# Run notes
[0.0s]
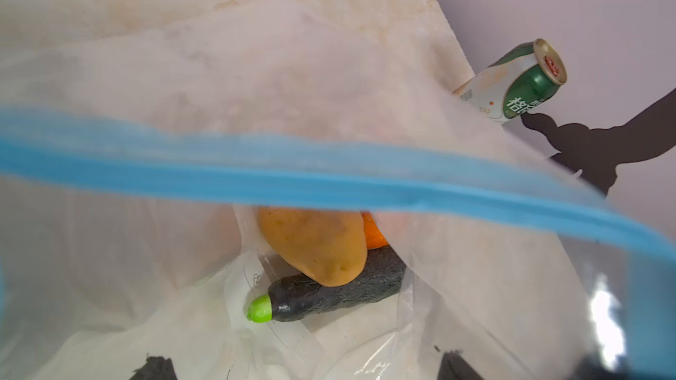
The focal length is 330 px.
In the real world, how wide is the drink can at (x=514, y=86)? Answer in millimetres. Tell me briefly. The drink can at (x=514, y=86) measures 63 mm across.
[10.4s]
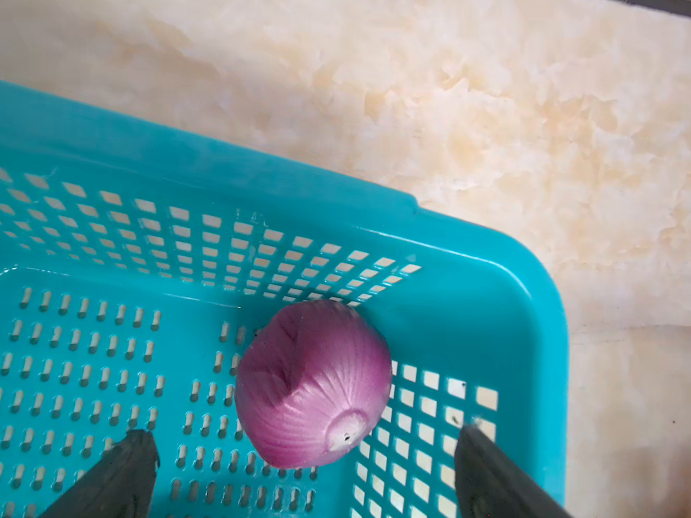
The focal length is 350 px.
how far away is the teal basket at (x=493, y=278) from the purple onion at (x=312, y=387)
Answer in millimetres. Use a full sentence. Measured in 3D, the distance from the purple onion at (x=312, y=387) to the teal basket at (x=493, y=278) is 76 mm.
